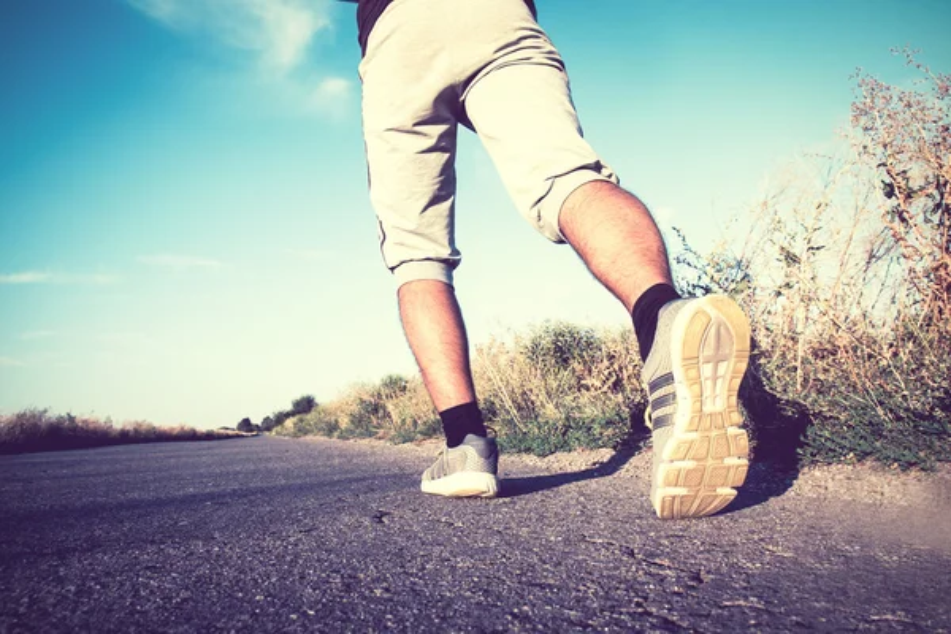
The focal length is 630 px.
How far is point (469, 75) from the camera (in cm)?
109.7
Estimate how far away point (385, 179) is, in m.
1.213
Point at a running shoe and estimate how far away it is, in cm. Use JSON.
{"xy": [696, 406], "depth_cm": 78.7}
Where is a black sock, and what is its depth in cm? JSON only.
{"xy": [650, 314], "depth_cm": 83.5}
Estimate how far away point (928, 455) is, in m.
1.000
